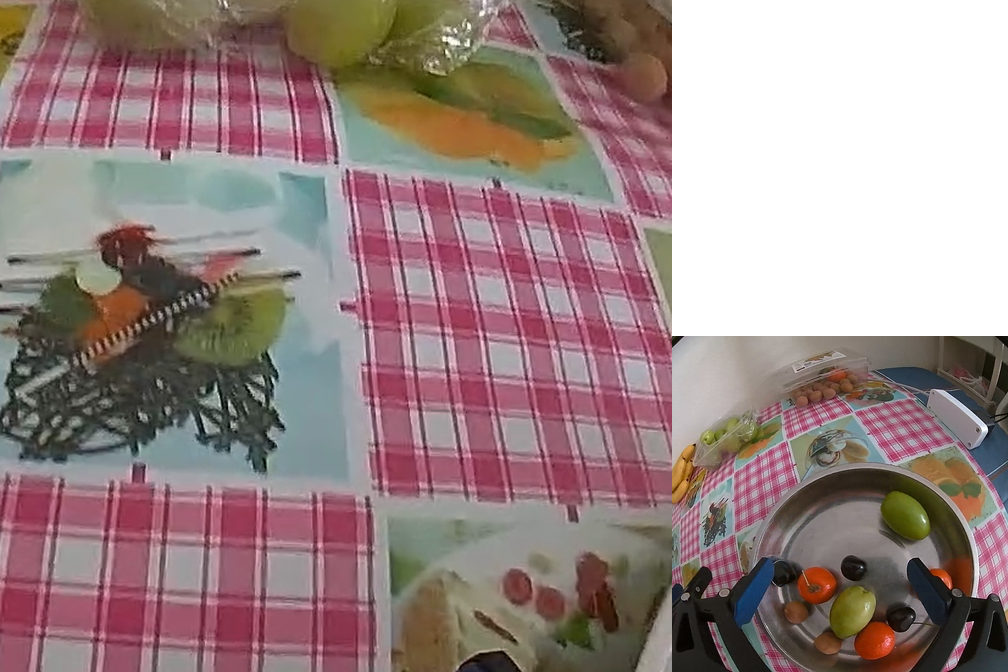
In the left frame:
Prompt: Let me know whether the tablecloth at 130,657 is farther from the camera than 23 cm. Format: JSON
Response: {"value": false}

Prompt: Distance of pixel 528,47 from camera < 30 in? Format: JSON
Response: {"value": true}

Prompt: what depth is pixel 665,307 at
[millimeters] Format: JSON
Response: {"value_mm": 264}

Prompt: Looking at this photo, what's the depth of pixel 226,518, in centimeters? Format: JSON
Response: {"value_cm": 18.0}

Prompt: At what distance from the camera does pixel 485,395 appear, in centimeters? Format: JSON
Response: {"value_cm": 22.2}

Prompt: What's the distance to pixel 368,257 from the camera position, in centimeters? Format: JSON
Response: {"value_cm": 24.2}

